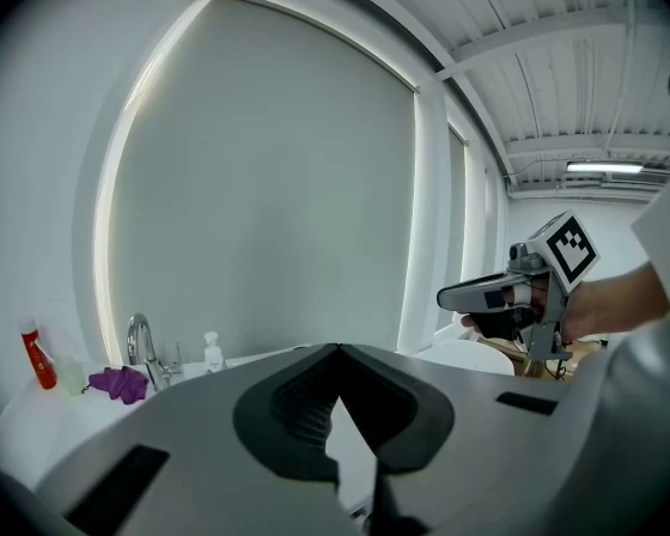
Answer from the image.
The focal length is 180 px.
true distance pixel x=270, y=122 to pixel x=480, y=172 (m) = 2.10
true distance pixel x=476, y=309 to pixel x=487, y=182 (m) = 2.80
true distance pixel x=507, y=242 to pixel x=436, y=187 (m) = 3.07
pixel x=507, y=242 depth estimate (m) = 2.59
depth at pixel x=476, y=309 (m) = 0.19
